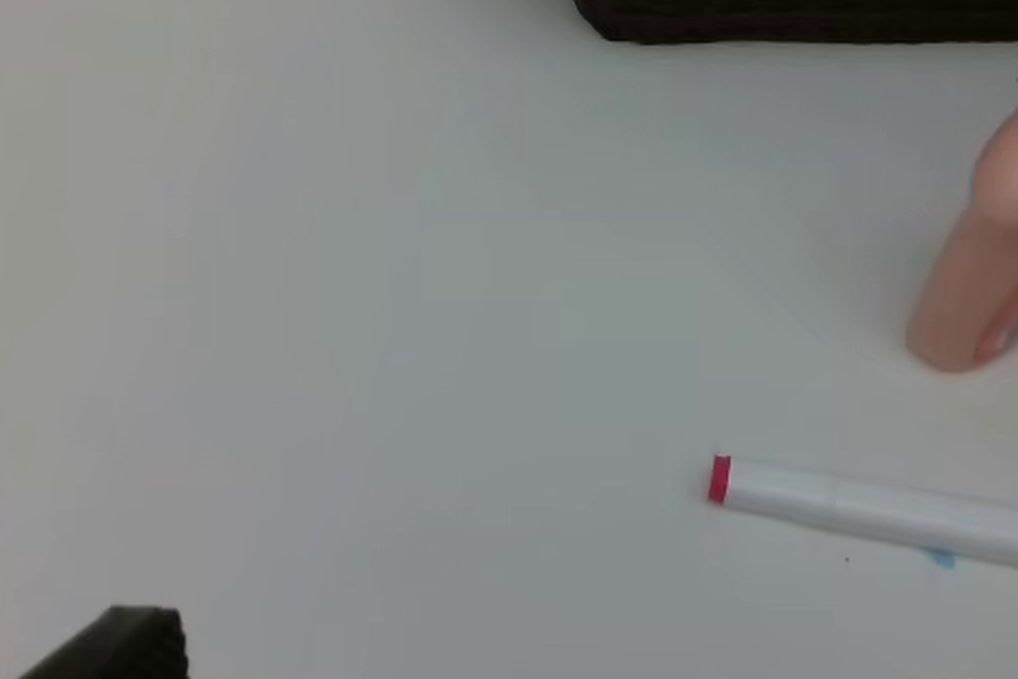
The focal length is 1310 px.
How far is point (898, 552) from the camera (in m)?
0.419
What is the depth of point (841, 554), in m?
0.418
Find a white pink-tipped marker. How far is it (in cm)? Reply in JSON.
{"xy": [960, 528], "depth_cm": 41.6}
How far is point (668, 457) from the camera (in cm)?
43.8
